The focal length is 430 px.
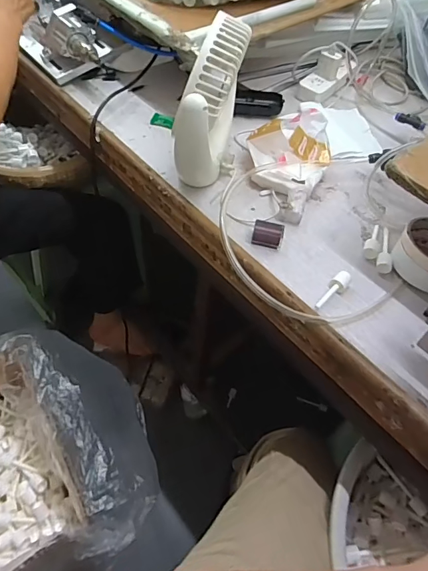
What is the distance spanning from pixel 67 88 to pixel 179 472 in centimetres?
89.2

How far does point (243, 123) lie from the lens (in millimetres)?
710

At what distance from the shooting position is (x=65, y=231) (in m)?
0.887

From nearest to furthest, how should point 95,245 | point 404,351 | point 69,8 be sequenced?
point 404,351 < point 69,8 < point 95,245

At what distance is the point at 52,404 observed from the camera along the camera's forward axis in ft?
2.165

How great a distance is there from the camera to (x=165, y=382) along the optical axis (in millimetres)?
1160

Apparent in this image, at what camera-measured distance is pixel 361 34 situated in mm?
832

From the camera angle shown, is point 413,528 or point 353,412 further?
point 413,528

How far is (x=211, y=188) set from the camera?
61.1 cm

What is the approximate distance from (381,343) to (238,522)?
0.854 ft

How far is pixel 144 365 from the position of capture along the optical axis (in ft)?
3.813

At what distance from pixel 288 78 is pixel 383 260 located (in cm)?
45.1

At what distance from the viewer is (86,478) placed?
0.625 m

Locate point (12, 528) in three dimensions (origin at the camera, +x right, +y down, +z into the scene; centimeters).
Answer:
(-29.2, 34.4, 68.6)

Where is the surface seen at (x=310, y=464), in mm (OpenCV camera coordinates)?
(141, 254, 677)

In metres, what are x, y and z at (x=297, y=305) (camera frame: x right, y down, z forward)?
(0.096, 0.019, 0.499)

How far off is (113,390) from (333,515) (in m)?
0.397

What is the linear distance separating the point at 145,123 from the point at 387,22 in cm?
55.0

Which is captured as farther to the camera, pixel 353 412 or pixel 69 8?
pixel 69 8

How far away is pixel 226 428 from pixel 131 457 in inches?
12.88

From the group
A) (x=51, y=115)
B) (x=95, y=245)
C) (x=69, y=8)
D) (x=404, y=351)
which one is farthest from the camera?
(x=95, y=245)

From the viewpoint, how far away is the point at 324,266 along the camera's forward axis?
1.792 feet

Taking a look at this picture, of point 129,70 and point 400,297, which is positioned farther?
point 129,70
